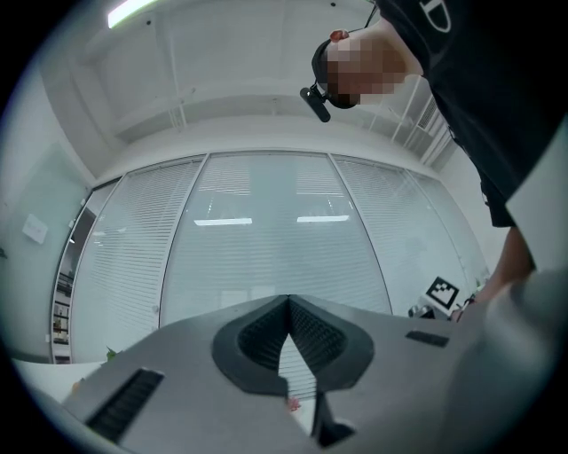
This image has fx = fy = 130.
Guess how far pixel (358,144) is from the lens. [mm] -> 1371
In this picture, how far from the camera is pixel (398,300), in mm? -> 533
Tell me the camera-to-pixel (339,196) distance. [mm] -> 877
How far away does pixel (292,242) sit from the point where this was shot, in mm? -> 675
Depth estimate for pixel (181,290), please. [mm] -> 493
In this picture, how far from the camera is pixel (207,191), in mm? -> 815
